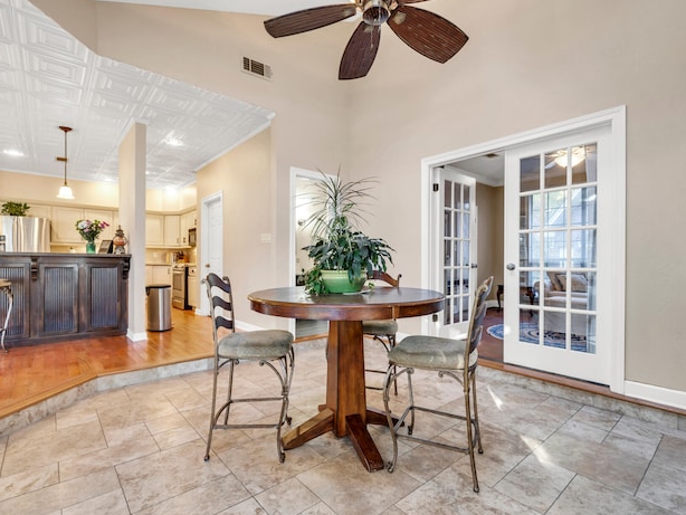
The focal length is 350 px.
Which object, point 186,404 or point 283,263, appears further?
point 283,263

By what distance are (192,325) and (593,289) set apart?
15.6 ft

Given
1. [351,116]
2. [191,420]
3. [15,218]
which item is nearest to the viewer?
[191,420]

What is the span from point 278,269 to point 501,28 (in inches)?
129

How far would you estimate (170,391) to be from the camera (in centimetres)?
286

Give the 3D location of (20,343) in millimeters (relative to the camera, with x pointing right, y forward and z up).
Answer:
(-3423, 3711, -914)

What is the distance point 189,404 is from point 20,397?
3.51 ft

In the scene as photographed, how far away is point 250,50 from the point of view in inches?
152

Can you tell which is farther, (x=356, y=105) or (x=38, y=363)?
(x=356, y=105)

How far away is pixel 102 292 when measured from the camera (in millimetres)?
4168

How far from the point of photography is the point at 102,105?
3.79 m

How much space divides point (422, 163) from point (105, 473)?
3.65m

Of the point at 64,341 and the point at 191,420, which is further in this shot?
the point at 64,341

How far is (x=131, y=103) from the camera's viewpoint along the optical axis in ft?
12.3

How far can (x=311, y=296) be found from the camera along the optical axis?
6.42ft

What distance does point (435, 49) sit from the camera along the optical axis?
2384 mm

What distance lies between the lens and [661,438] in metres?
2.09

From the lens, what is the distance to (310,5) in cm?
373

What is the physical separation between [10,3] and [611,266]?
4.68m

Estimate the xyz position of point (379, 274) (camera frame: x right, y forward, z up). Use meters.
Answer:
(0.30, 2.85, -0.14)

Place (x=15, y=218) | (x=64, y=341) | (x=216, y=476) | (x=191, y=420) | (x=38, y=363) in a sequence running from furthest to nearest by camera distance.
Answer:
(x=15, y=218) > (x=64, y=341) > (x=38, y=363) > (x=191, y=420) > (x=216, y=476)

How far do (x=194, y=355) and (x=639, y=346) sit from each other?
3.70 metres

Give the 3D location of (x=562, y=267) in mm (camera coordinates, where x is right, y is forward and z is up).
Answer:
(1842, 2905, -84)
